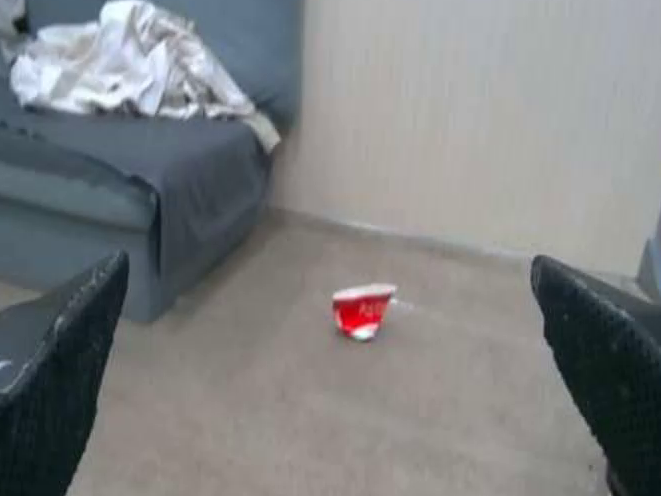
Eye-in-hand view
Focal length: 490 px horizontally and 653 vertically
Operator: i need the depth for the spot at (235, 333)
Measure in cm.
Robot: 98.7 centimetres
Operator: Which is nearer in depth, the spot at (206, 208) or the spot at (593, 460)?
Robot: the spot at (593, 460)
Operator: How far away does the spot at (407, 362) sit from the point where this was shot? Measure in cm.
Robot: 100.7 centimetres
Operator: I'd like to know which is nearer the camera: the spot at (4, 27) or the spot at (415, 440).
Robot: the spot at (415, 440)
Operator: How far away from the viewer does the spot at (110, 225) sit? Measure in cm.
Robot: 93.0 centimetres
